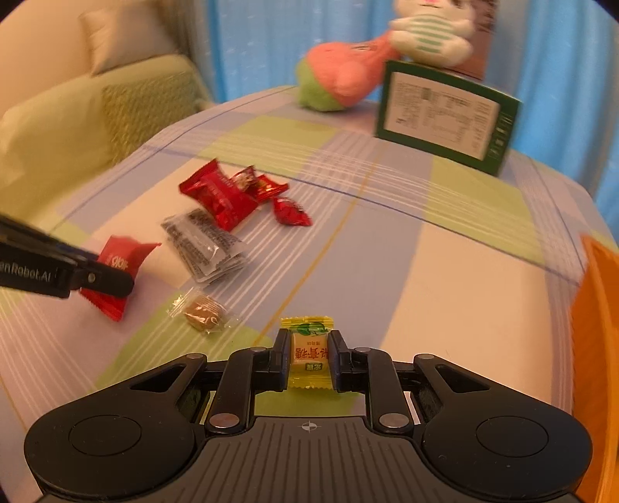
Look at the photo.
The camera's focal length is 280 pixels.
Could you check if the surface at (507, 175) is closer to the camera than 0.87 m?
yes
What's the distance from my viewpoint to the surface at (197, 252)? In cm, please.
around 20.5 cm
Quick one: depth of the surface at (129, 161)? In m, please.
around 0.354 m
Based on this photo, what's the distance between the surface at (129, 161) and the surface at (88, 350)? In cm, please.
around 31.1 cm
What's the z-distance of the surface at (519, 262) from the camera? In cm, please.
around 23.8 cm
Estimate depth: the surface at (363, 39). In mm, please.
around 630 mm
